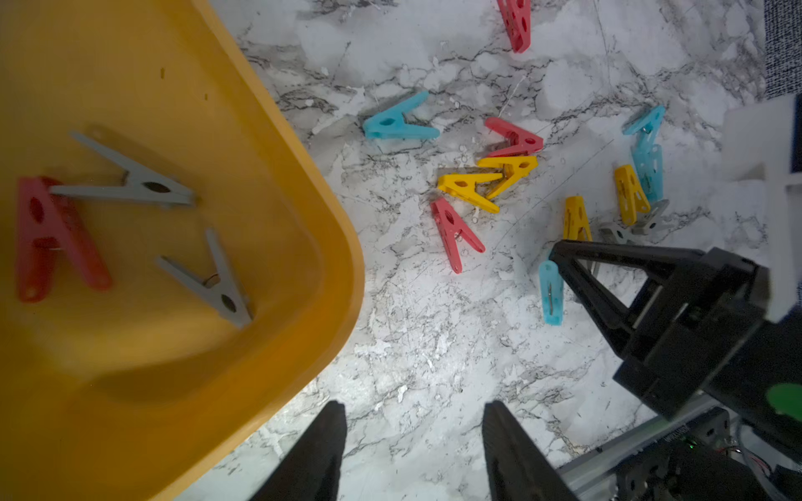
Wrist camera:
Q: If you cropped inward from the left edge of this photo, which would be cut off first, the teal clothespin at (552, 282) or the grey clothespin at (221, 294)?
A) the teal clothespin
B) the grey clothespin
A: B) the grey clothespin
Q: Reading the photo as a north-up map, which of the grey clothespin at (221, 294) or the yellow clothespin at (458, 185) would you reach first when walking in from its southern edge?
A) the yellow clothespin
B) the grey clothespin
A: B) the grey clothespin
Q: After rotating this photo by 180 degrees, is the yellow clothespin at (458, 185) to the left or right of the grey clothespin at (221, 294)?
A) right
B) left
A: B) left
